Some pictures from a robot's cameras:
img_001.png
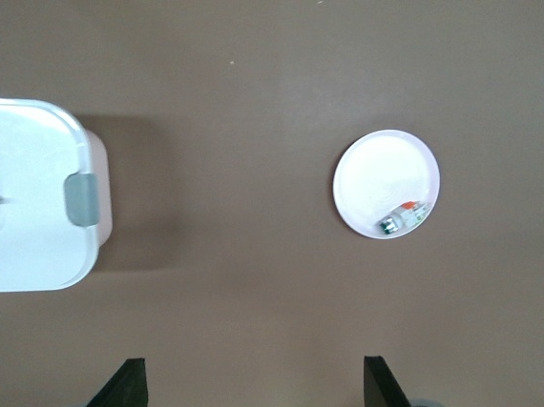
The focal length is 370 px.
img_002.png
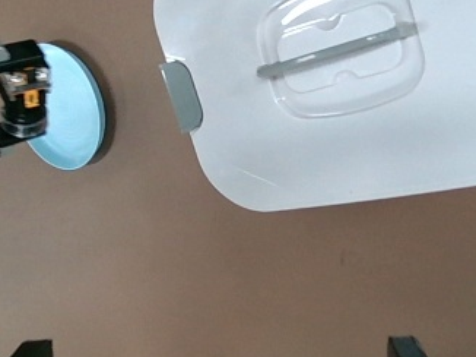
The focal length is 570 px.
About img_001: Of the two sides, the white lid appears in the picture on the left.
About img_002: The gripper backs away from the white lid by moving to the left.
